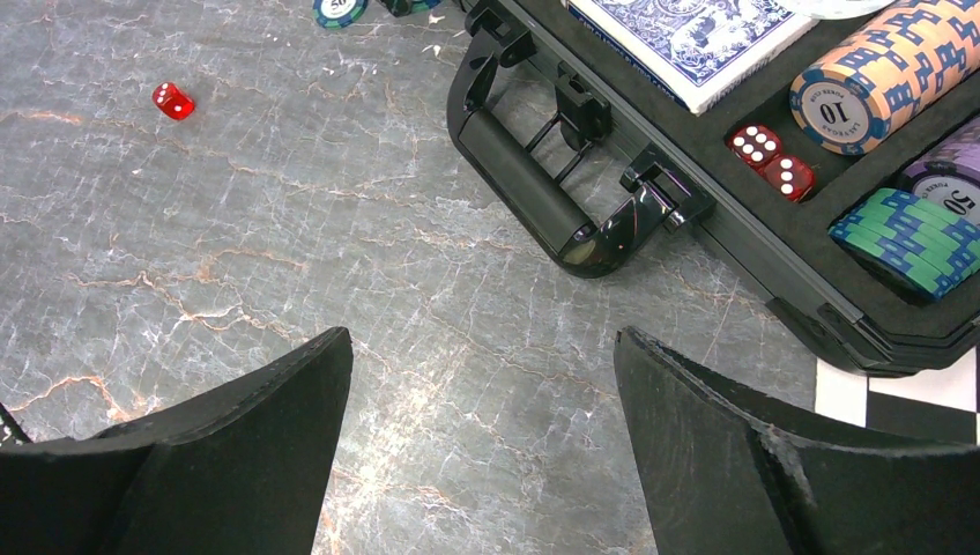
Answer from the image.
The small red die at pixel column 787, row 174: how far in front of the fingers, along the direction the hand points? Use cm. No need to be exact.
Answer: About 7 cm.
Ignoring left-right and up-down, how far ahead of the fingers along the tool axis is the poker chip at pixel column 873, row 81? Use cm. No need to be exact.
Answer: About 8 cm.
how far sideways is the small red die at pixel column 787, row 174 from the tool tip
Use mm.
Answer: 118 mm right.
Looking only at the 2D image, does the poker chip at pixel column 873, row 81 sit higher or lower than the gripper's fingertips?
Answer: Higher.
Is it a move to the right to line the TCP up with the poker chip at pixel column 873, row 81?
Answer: Yes.
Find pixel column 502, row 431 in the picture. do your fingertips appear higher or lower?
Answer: Higher.
